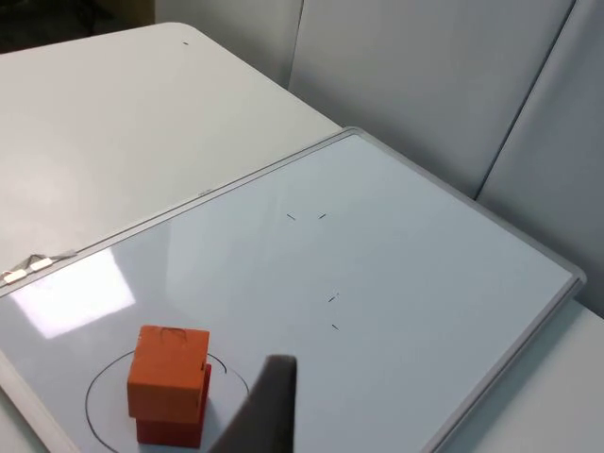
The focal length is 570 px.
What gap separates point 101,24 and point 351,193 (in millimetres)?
1857

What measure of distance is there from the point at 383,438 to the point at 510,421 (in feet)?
0.449

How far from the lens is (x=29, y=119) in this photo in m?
0.765

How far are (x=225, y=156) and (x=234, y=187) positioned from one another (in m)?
0.076

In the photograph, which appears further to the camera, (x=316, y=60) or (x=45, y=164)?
(x=316, y=60)

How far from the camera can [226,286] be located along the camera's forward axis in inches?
23.95

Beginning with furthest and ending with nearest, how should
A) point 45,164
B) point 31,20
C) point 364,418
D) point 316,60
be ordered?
point 31,20, point 316,60, point 45,164, point 364,418

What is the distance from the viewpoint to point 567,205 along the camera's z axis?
0.740 m

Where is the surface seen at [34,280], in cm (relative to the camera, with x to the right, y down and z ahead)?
(-26.2, 3.7, 56.9)

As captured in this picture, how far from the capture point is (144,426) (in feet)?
1.468

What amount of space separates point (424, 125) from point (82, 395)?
596 mm

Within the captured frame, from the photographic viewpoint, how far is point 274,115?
2.922 feet

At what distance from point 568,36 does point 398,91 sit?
0.838ft

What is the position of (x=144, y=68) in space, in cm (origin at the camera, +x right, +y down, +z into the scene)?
(-24.8, -27.7, 91.9)

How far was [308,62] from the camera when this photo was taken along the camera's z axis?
97.2 centimetres

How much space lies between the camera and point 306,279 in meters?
0.636

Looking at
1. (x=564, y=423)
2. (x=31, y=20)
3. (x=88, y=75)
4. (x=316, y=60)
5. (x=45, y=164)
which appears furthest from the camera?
(x=31, y=20)

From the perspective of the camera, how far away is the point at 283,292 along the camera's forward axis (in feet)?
2.023

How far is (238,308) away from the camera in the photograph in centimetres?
58.9

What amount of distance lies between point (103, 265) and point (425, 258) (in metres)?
0.369

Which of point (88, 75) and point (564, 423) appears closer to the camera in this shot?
point (564, 423)

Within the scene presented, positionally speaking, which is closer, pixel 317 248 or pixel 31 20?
pixel 317 248

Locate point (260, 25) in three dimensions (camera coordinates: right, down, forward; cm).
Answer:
(-7.1, -38.3, 102.0)
